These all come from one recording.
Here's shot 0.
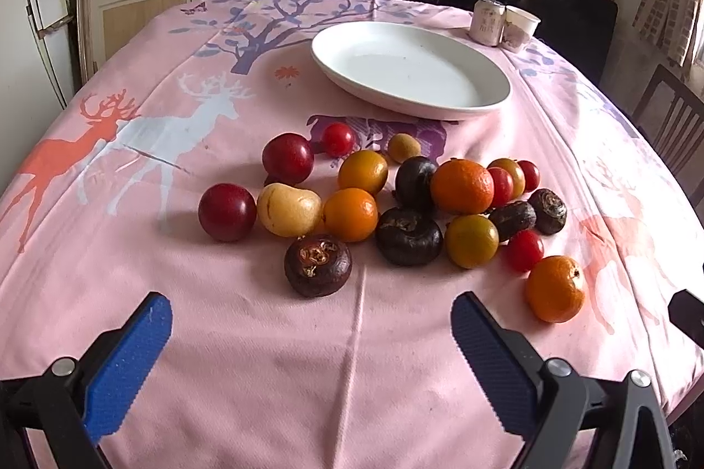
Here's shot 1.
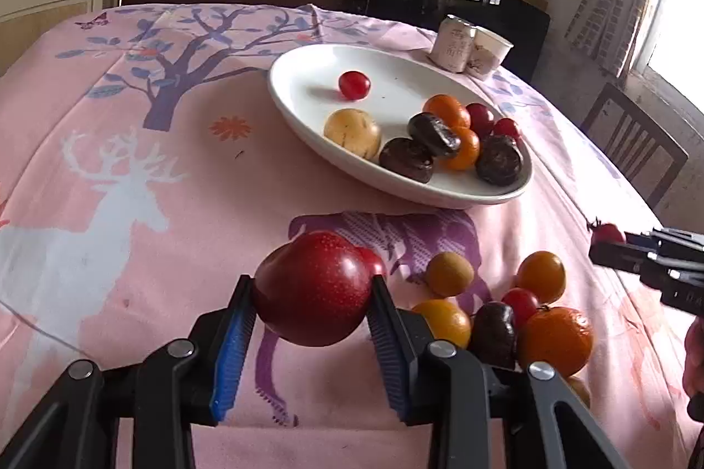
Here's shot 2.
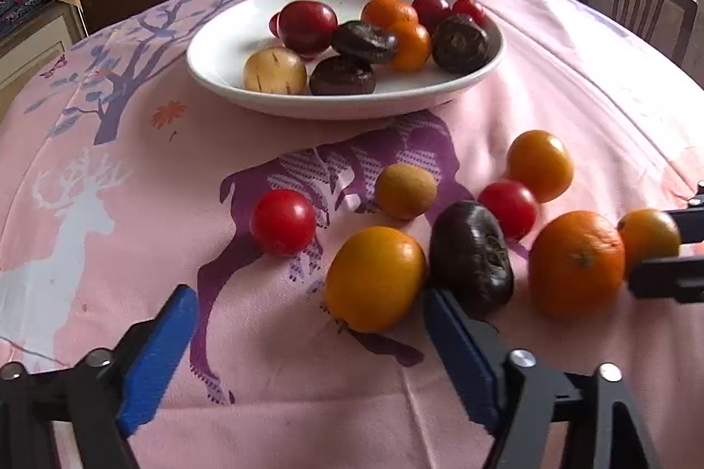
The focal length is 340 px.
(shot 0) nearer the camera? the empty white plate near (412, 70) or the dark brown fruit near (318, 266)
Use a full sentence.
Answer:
Of the dark brown fruit near (318, 266) and the empty white plate near (412, 70), the one nearer the lens is the dark brown fruit.
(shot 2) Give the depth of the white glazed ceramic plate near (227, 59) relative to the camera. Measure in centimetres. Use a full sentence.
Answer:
From the lens, the white glazed ceramic plate near (227, 59) is about 26.2 cm away.
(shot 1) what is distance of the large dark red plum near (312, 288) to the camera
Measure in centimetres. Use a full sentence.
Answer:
Seen from the camera, the large dark red plum near (312, 288) lies at a depth of 9.6 cm.
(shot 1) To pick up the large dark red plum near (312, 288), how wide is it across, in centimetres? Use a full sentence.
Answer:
The breadth of the large dark red plum near (312, 288) is about 3.8 cm.
